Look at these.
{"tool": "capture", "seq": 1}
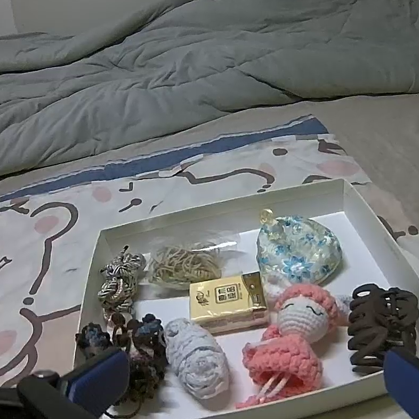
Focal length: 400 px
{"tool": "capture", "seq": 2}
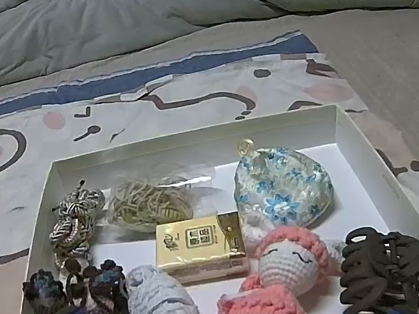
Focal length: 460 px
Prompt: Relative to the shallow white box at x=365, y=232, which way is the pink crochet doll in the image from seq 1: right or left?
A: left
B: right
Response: A

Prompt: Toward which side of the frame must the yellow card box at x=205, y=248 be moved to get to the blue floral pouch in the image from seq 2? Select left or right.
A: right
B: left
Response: A

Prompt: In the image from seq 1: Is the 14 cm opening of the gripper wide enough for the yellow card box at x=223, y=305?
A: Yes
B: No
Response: A

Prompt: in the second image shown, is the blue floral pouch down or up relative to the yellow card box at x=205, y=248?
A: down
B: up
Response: B

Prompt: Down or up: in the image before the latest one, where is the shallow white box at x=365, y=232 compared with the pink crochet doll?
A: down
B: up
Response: B

